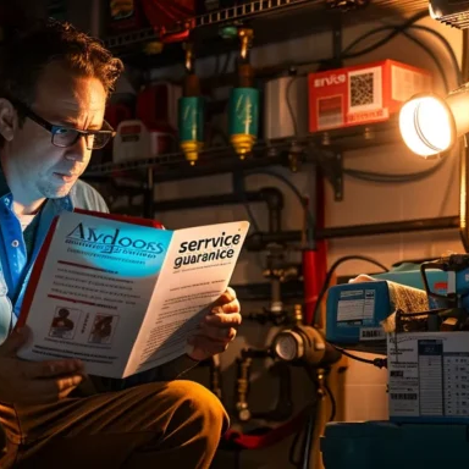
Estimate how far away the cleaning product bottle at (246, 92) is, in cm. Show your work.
Edge pixels: (244, 27), (243, 158)
Actual size ≈ 35.6 cm
Size in the image = √((244 - 243)² + (158 - 27)²) = 131 px
Focal length ≈ 1160 px
Distance from the camera = focal length · actual size / size in the image = 1160 · 35.6 / 131 = 315.2 cm
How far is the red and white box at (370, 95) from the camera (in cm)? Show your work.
Edge pixels: (307, 102), (432, 83)
Actual size ≈ 31.8 cm
Size in the image = √((432 - 307)² + (102 - 83)²) = 126 px
Distance from the camera = focal length · actual size / size in the image = 1160 · 31.8 / 126 = 292.8 cm
